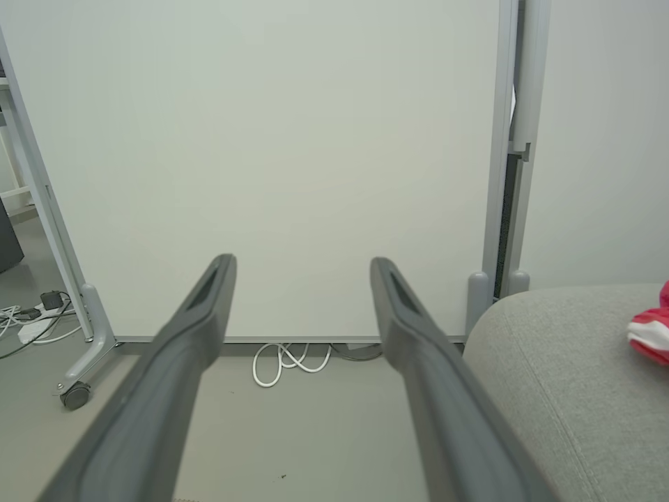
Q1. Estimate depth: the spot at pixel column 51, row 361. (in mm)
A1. 947 mm

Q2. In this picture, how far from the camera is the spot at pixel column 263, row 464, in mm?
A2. 631 mm

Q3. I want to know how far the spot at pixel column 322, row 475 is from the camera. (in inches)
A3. 24.0 in

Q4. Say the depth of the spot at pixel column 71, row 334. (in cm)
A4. 107.7 cm

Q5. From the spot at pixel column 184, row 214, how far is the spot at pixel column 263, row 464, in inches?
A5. 21.2 in

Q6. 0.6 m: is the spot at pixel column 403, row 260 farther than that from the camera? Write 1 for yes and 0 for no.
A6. 1

